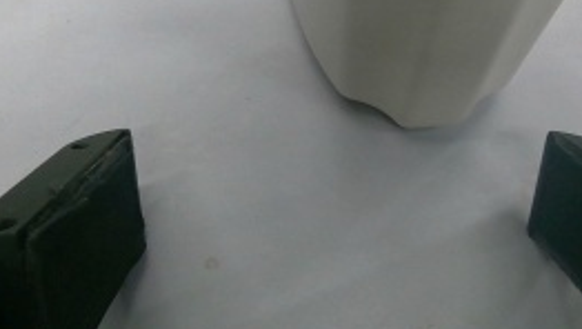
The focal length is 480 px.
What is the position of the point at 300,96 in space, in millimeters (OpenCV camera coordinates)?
(2, -16, 117)

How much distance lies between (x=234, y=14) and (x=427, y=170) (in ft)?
0.21

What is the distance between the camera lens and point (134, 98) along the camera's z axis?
0.12m

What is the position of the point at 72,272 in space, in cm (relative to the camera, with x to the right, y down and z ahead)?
(-3.0, 1.5, 6.8)

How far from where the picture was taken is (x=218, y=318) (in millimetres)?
95

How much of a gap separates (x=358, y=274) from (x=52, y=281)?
58mm

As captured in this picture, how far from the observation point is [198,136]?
0.11m

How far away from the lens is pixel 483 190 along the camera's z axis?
107 mm

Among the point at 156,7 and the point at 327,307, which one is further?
the point at 156,7

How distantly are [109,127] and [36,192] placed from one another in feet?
0.16

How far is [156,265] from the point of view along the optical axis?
0.10 m

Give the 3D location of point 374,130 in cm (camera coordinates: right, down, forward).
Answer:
(2.0, -0.8, 11.3)

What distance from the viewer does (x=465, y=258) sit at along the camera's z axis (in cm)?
10.0

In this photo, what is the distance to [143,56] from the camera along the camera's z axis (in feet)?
0.40

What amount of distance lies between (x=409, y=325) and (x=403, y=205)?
0.03 m

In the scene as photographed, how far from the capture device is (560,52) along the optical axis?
0.406 feet

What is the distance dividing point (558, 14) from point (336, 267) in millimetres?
95

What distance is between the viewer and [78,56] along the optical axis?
12.1 cm

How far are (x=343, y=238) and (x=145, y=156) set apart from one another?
48 millimetres

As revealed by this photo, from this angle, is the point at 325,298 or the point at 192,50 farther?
the point at 192,50

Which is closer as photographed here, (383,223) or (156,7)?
(383,223)
